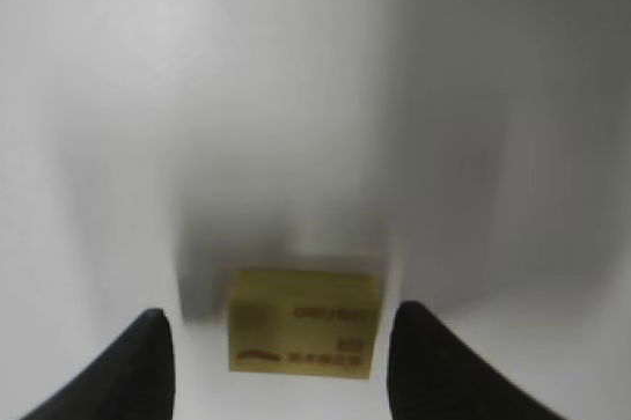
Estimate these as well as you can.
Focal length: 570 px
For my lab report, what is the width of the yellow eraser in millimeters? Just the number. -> 30
